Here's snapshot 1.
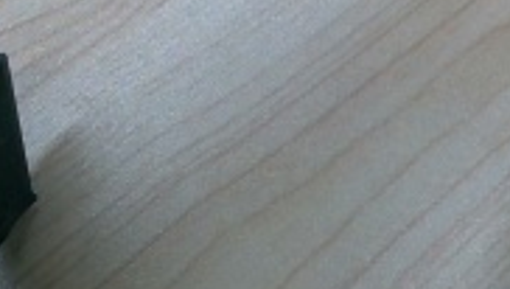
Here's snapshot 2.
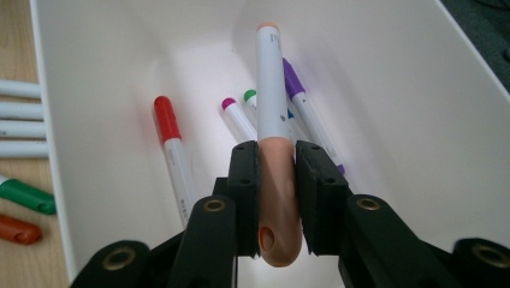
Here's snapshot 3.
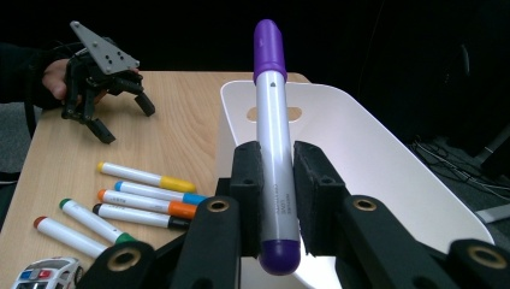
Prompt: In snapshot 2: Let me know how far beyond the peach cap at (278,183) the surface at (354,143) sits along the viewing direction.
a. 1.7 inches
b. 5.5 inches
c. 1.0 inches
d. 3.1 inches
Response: b

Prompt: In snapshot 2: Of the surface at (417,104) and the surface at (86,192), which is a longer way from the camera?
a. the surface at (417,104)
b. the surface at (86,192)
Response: a

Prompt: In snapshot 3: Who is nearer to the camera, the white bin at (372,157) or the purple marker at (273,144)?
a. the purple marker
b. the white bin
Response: a

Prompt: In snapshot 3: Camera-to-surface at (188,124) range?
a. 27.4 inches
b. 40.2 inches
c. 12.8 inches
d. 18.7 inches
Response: d

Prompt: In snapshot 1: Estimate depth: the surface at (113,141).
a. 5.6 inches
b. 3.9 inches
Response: b

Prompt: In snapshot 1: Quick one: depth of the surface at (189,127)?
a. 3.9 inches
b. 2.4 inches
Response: a

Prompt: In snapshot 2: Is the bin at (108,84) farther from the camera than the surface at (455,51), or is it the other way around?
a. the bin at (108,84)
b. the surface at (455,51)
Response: a

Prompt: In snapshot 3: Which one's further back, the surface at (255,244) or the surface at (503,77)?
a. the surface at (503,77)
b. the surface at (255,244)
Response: a

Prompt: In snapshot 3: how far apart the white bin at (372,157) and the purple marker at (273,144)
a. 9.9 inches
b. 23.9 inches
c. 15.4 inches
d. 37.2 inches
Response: a

